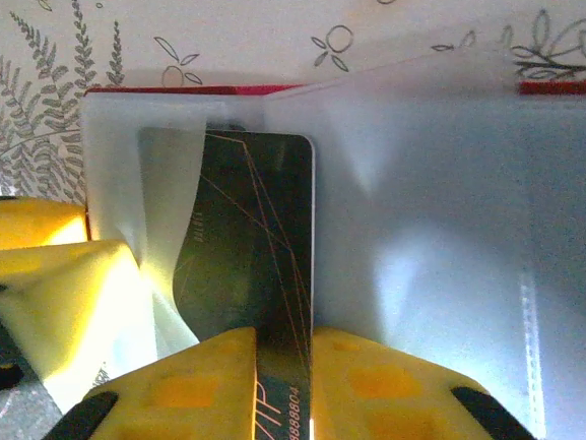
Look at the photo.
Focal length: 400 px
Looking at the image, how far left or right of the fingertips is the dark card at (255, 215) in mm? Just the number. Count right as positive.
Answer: -6
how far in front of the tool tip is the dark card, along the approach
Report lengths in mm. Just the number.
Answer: 13
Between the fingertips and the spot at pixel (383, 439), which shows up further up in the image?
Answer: the fingertips
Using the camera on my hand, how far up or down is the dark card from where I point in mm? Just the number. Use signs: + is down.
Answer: -28
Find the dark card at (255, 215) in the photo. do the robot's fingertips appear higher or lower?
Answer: lower
